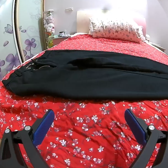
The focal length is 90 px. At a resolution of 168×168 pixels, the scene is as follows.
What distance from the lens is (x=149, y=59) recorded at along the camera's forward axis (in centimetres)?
40.2

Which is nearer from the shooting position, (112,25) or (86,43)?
(86,43)

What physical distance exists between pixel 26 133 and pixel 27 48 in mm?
1871

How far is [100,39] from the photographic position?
3.022 ft

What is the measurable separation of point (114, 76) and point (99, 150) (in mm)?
221

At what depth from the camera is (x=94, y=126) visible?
0.426ft

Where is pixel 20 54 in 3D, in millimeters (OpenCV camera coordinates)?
(-1210, -565, 1212)

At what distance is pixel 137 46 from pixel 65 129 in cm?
98.1

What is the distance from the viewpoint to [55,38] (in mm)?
1499

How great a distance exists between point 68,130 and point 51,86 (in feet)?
0.328

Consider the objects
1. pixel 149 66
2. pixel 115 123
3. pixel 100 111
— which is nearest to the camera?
pixel 115 123

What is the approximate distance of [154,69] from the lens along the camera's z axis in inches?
11.57

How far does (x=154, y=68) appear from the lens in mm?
310

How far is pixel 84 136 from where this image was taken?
0.122 metres

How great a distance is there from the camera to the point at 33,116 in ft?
0.491

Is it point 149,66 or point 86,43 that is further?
point 86,43

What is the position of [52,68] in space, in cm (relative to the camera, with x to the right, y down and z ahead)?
(-12.1, -5.8, 30.8)

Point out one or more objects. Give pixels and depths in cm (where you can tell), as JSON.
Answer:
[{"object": "black pants", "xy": [97, 77]}, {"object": "red floral bedspread", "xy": [84, 128], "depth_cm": 13.1}]
